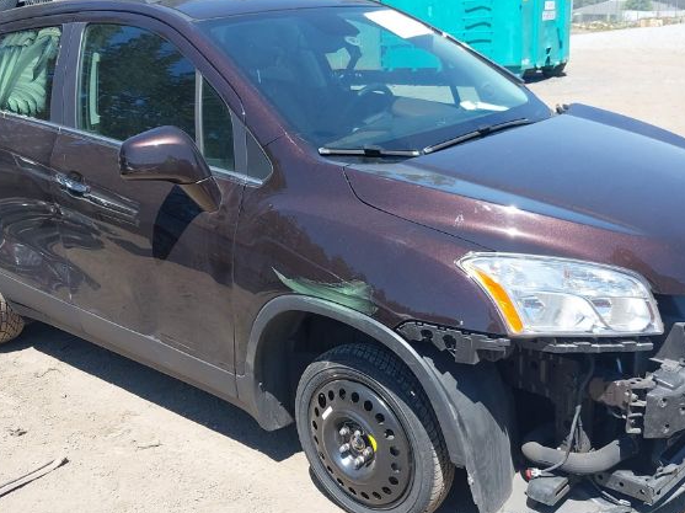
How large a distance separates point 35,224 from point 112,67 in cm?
90

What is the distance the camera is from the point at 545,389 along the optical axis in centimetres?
275

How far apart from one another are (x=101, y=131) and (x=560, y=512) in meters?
2.49

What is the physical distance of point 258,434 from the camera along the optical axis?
4003 millimetres

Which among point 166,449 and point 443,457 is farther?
point 166,449

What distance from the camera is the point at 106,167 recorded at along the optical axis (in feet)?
12.1

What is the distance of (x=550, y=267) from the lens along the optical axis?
2615 mm

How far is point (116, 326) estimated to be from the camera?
12.7ft

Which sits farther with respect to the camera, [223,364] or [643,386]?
[223,364]

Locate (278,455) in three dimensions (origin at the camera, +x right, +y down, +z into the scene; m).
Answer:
(-0.29, 0.90, 3.81)

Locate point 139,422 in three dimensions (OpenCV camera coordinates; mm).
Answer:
(-998, 818, 4172)

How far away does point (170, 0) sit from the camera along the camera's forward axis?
3830 millimetres

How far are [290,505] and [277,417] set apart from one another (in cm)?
36

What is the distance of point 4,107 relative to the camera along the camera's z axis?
14.3 feet

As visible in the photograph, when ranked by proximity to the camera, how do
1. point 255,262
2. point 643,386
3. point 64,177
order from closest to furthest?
point 643,386, point 255,262, point 64,177

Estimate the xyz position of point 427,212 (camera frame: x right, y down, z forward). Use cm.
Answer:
(28, -15, 278)

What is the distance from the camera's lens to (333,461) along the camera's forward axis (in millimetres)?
3244

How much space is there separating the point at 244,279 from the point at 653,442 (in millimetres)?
1557

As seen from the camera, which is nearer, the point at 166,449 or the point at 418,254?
the point at 418,254

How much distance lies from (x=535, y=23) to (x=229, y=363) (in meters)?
16.0

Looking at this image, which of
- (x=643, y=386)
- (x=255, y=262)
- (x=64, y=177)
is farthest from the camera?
(x=64, y=177)

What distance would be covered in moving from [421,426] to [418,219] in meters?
0.71

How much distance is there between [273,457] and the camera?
150 inches
